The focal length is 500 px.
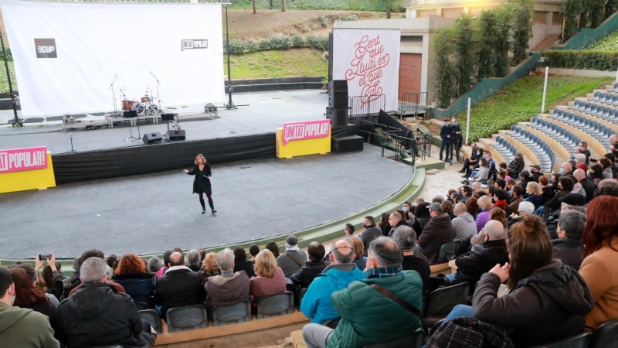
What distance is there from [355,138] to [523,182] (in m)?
7.84

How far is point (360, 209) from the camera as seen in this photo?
1112cm

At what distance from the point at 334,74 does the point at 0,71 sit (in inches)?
834

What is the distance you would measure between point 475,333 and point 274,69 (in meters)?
33.8

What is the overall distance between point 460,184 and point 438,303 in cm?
1010

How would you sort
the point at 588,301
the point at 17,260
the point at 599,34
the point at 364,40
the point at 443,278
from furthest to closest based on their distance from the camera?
1. the point at 599,34
2. the point at 364,40
3. the point at 17,260
4. the point at 443,278
5. the point at 588,301

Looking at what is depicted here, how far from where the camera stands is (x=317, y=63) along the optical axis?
37344 mm

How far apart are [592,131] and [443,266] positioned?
9.92m

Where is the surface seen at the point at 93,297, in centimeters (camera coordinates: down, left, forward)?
(89, 156, 357)

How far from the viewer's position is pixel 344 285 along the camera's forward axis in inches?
147

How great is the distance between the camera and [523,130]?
16.0m

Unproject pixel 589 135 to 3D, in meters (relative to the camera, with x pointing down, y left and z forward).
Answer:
(-1.02, -7.48, 13.20)

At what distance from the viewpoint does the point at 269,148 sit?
613 inches

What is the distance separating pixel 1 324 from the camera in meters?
2.84

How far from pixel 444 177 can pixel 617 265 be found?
468 inches

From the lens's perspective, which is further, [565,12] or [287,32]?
[287,32]

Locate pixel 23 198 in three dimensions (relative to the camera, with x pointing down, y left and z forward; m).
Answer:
(0.57, 6.72, 11.67)

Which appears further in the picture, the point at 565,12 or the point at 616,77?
the point at 565,12

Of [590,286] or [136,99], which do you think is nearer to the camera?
[590,286]

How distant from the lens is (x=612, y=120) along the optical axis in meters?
13.5

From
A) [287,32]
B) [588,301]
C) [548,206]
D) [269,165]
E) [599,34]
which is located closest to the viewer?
[588,301]

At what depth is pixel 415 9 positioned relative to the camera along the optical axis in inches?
1139

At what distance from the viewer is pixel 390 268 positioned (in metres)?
3.08
